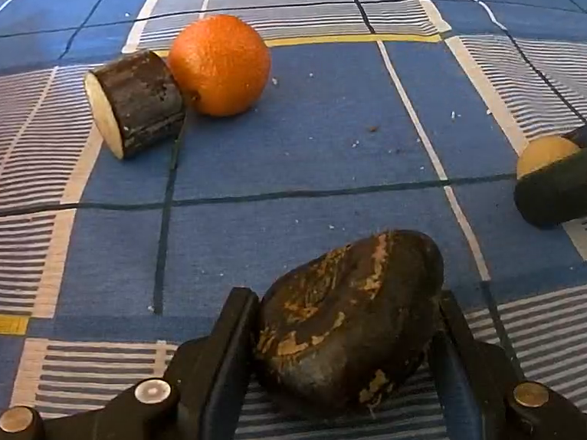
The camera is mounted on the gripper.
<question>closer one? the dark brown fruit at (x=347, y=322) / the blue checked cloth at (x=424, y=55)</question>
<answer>Should be the dark brown fruit.</answer>
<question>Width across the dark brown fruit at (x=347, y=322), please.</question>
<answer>Somewhere near 0.041m.</answer>
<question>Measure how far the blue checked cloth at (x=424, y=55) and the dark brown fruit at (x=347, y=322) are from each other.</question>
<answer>Around 0.174m, point to point.</answer>
